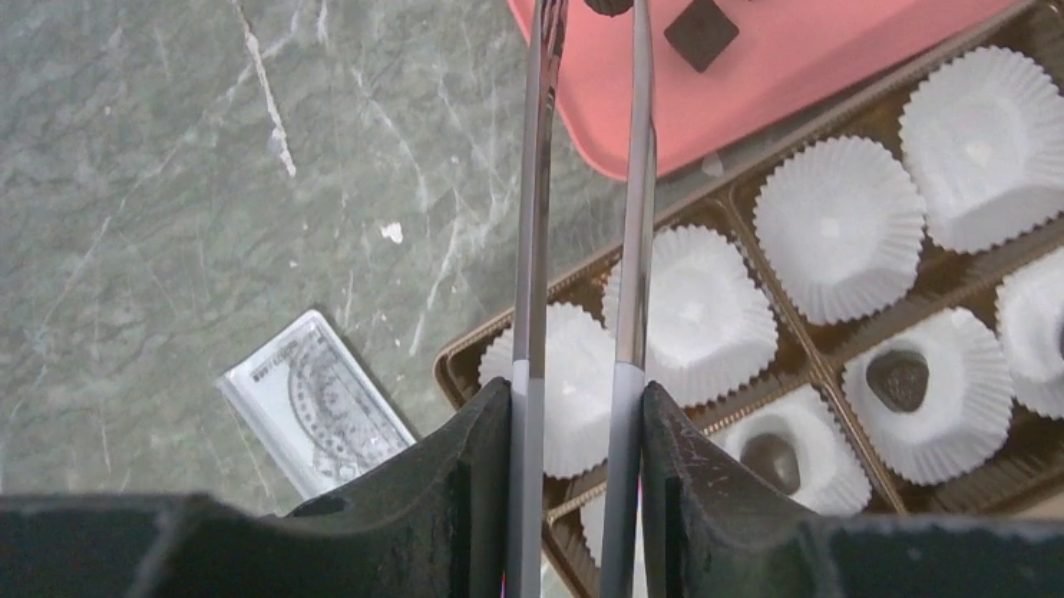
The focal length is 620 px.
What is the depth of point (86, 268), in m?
0.366
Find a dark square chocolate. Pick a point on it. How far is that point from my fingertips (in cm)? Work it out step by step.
Where the fingertips would meet: pixel (580, 390), depth ≈ 14.9 cm
Dark square chocolate: pixel (703, 30), depth ≈ 29.4 cm
Forward = object depth - fingertip depth = 29.4 - 14.9 = 14.5 cm
Right of the fingertips ≈ 5.2 cm
Down from the fingertips ≈ -15.4 cm
Straight-line distance = sqrt(forward^2 + right^2 + down^2) = sqrt(14.5^2 + 5.2^2 + (-15.4)^2) = 21.8 cm
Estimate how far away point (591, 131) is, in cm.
32.2
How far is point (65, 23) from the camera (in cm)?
34.4
